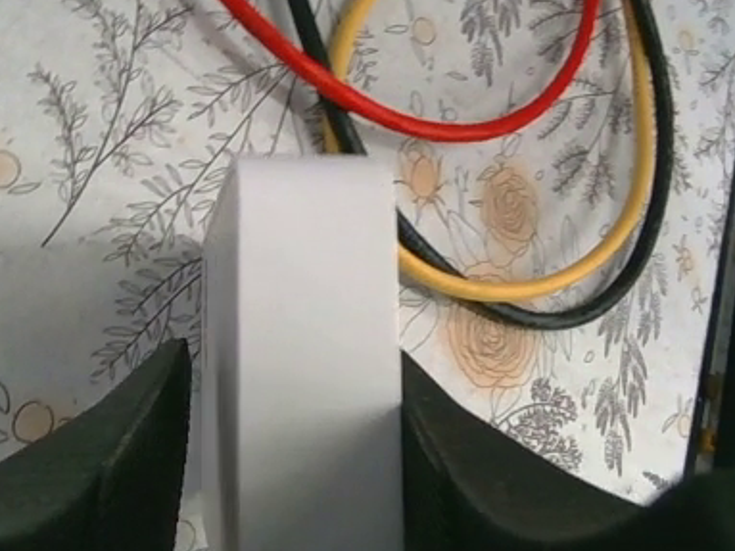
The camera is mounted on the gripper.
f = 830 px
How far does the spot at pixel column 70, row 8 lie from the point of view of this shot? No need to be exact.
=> ~0.20 meters
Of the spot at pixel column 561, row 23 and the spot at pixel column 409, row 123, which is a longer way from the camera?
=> The spot at pixel column 561, row 23
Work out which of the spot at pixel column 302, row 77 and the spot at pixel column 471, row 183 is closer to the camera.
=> The spot at pixel column 302, row 77
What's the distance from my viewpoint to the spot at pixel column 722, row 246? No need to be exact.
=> ~0.36 meters
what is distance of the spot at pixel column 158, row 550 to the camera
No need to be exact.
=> ~0.11 meters
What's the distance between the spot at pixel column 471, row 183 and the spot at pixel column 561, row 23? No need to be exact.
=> ~0.08 meters
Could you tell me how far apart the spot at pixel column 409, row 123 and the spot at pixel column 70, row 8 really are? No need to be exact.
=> ~0.10 meters
